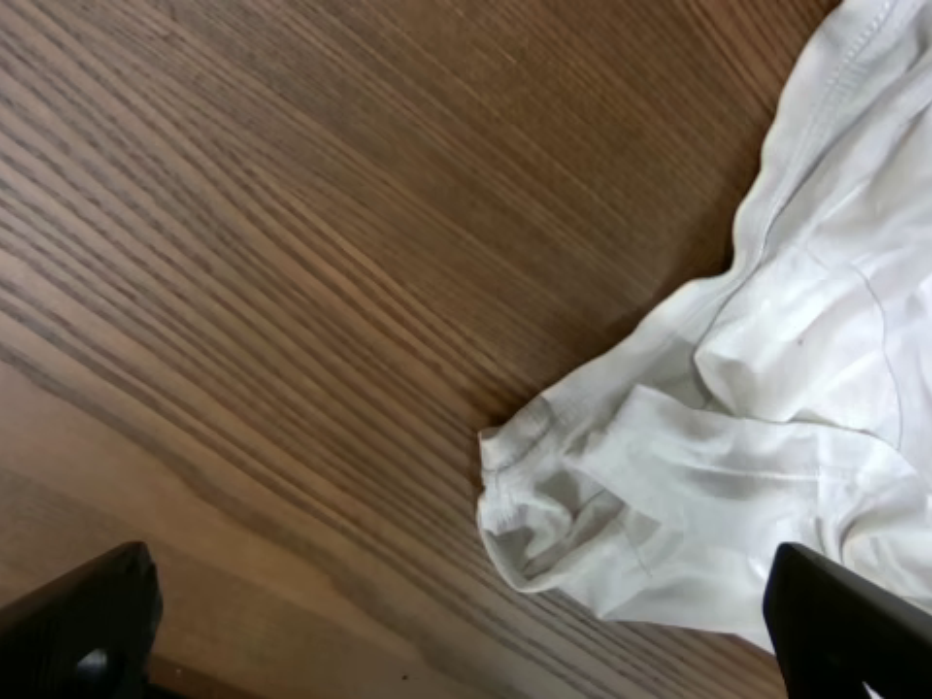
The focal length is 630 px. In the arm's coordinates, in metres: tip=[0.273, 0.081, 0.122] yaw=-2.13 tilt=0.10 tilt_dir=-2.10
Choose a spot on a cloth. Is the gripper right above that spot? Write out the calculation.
Cloth: pixel (818, 410)
Spot straight below the gripper: (426, 276)
Gap right in the picture ≈ 0.148 m
Gap up in the picture ≈ -0.052 m
Picture right, in the arm's axes = (cos(yaw), sin(yaw)) = (cos(-2.13), sin(-2.13)) = (-0.531, -0.848)
Picture up, in the arm's axes = (-sin(yaw), cos(yaw)) = (0.848, -0.531)
Move = gap right · picture right + gap up · picture up = 0.148 · (-0.531, -0.848) + (-0.052) · (0.848, -0.531) = (-0.123, -0.098) m
Target = tip + move = (0.273, 0.081) + (-0.123, -0.098) = (0.150, -0.017) m
Length of the move = √((-0.123)² + (-0.098)²) = 0.157 m
Lined up (within 0.02 m)? 0.157 ≥ 0.02, so no
